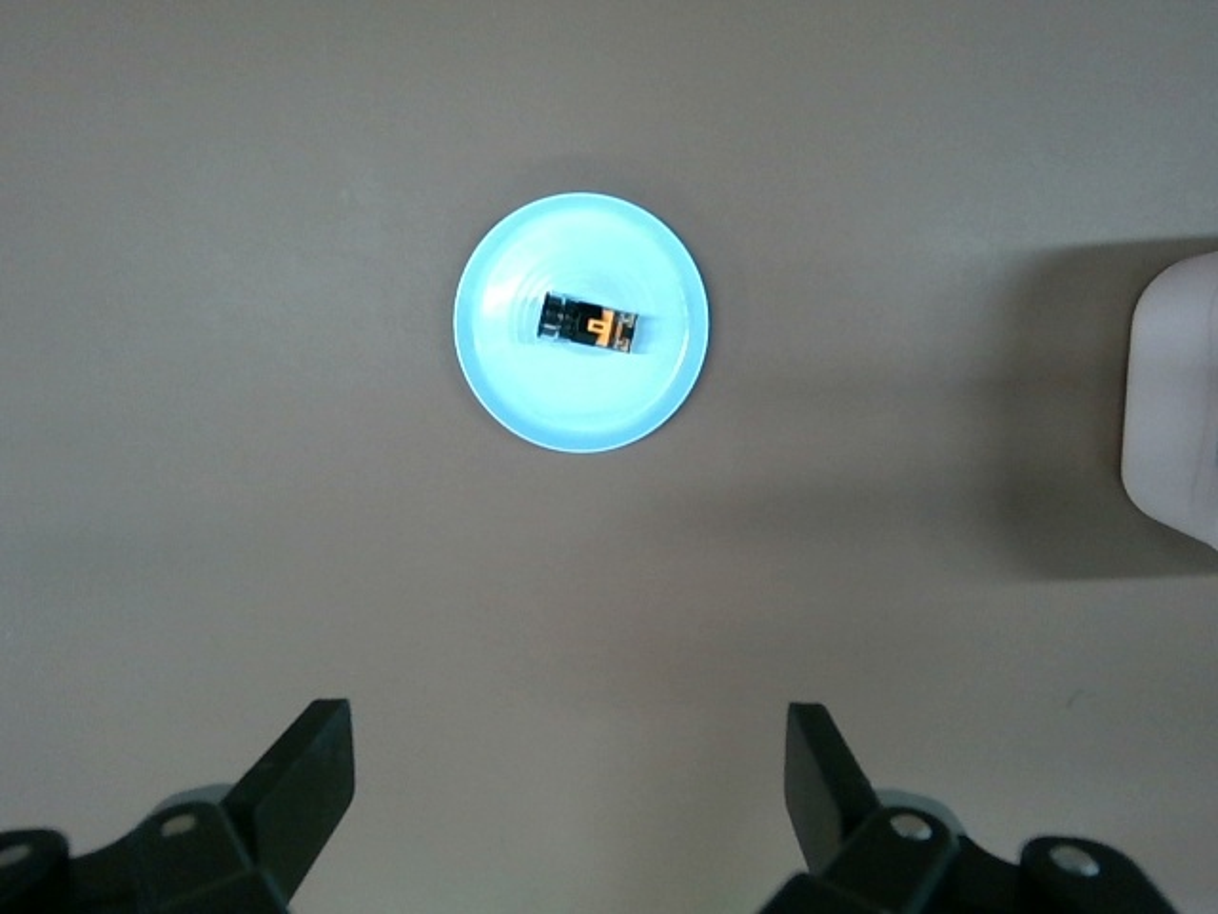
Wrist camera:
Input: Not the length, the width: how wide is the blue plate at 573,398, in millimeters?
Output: approximately 185 mm
